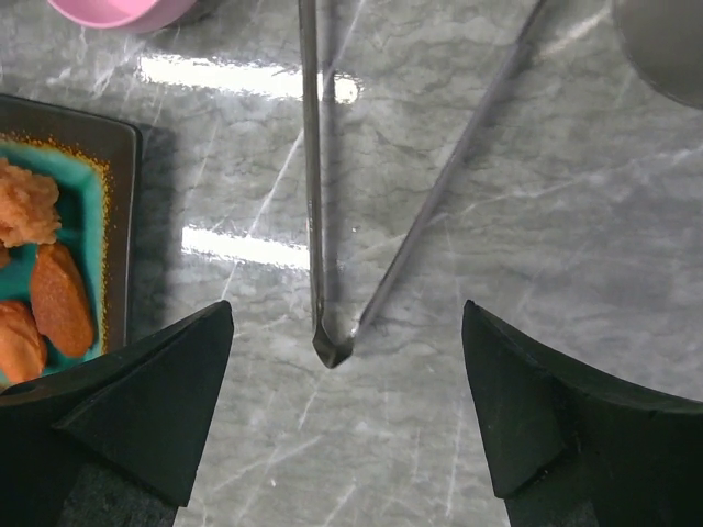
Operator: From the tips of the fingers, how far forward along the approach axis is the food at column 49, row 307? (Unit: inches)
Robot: 2.1 inches.
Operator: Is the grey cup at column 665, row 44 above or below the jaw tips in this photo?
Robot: Above.
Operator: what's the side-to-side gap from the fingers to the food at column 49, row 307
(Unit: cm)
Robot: Left 17.2 centimetres.
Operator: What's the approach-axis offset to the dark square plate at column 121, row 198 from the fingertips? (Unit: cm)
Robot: 8.7 centimetres.
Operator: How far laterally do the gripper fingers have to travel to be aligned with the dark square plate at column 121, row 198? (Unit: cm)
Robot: Left 12.0 centimetres.
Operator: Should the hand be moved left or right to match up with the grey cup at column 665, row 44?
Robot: Right.
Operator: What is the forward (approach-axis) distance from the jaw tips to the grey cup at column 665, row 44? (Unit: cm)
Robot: 10.6 centimetres.
